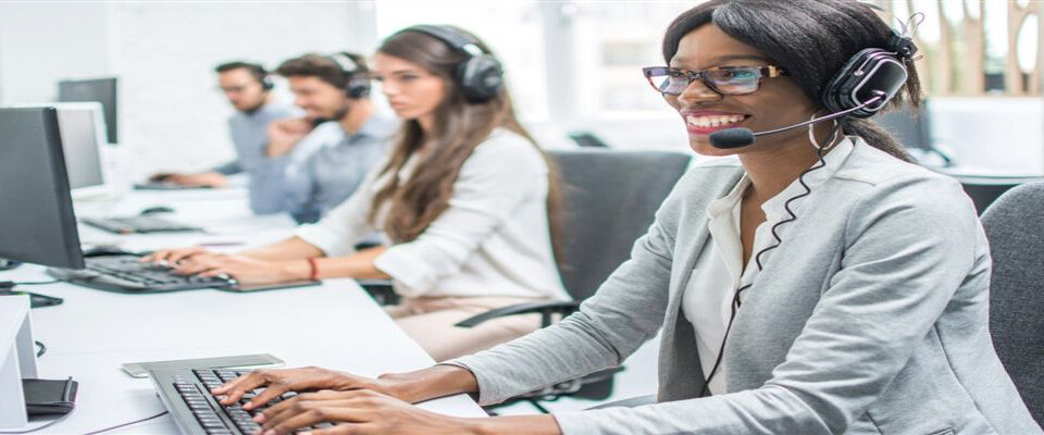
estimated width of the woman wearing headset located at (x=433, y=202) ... 0.4 metres
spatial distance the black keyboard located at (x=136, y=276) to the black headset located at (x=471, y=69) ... 0.7 metres
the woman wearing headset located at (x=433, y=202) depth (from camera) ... 2.8 metres
